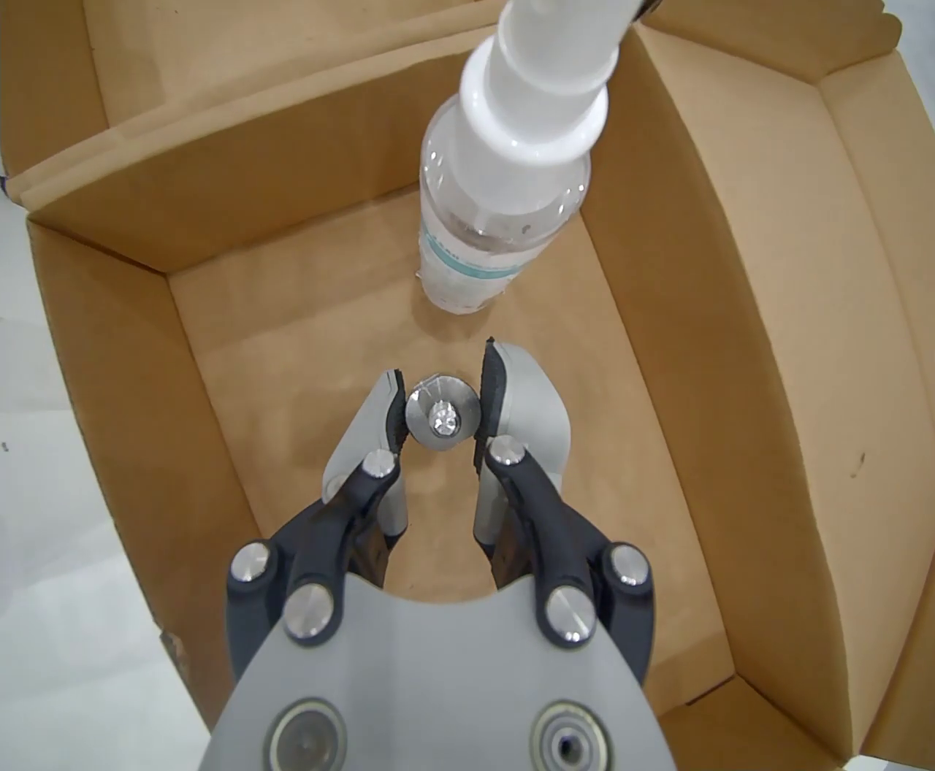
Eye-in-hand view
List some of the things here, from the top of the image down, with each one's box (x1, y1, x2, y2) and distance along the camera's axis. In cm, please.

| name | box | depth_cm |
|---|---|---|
| brown cardboard box | [0, 0, 935, 771] | 12.6 |
| clear spray bottle | [419, 0, 641, 314] | 6.3 |

